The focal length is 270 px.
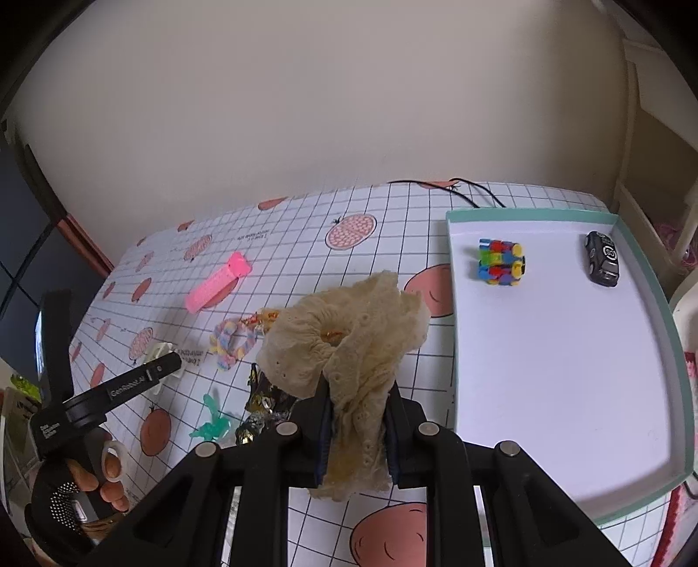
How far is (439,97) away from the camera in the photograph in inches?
11.46

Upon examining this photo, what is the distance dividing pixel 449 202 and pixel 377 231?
0.10 meters

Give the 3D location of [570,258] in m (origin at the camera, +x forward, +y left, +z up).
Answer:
(0.207, -0.222, 0.050)

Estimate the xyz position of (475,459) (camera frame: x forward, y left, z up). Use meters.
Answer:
(0.065, -0.036, -0.046)

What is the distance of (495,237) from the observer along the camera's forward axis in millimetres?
251

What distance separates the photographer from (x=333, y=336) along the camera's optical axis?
0.385ft

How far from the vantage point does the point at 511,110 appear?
26.5cm

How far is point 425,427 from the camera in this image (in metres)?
0.08

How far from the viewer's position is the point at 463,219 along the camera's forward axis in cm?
25.6

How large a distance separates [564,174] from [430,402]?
1.434 ft

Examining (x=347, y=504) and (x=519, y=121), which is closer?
(x=347, y=504)

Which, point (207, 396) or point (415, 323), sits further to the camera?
point (207, 396)

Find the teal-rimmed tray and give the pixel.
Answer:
(646, 284)

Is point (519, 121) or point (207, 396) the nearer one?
point (207, 396)

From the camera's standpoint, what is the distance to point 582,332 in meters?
0.17

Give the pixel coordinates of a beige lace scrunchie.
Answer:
[345, 336]

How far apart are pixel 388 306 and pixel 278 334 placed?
4.8 centimetres

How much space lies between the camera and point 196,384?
253 mm

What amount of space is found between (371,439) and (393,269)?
204 millimetres
